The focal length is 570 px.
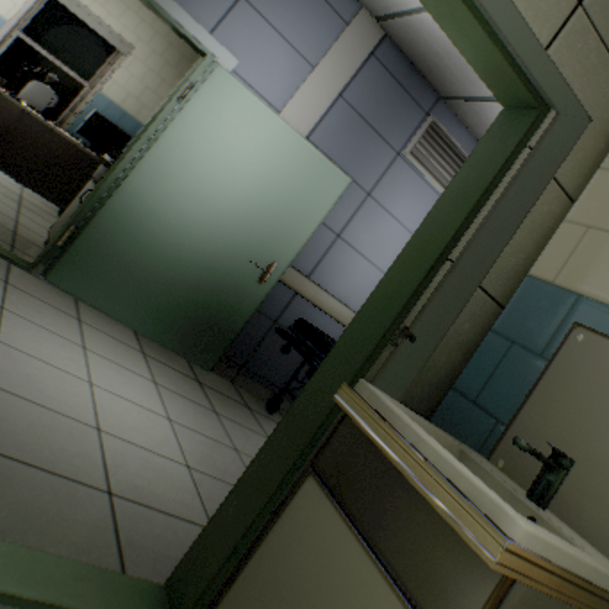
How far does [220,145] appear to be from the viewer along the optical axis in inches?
177

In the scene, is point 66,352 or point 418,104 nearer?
point 66,352

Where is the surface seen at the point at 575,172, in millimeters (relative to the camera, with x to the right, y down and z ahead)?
(1019, -495, 1974)

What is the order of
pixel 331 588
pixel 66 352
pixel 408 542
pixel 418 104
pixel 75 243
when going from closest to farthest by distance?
pixel 408 542 < pixel 331 588 < pixel 66 352 < pixel 75 243 < pixel 418 104

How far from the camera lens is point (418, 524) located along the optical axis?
1.16 metres

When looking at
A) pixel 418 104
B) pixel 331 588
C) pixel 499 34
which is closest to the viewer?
pixel 331 588

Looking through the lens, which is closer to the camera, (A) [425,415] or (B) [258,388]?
(A) [425,415]

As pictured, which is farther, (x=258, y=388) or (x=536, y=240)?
(x=258, y=388)

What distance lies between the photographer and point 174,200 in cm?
451

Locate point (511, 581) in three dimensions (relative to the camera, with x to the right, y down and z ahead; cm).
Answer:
(36, 46, 98)

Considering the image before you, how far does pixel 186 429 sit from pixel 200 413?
17.0 inches

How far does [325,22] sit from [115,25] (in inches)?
202

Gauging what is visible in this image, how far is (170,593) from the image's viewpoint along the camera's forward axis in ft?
6.68

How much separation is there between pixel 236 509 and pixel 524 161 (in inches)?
59.4

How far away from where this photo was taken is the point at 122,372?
3782 mm

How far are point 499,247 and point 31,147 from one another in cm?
626

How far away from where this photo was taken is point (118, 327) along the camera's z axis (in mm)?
4626

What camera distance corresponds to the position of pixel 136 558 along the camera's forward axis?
7.16 feet

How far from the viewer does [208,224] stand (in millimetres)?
4639

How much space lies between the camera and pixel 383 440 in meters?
1.27

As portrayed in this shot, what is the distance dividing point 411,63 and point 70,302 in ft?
11.4

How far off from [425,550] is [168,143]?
12.7 feet

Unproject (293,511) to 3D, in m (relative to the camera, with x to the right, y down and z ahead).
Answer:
(-0.01, 0.49, 1.48)
